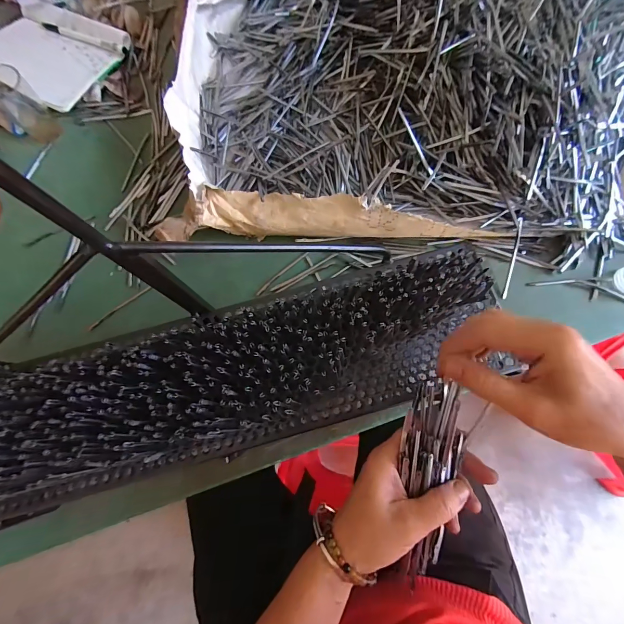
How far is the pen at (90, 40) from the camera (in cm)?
51.3
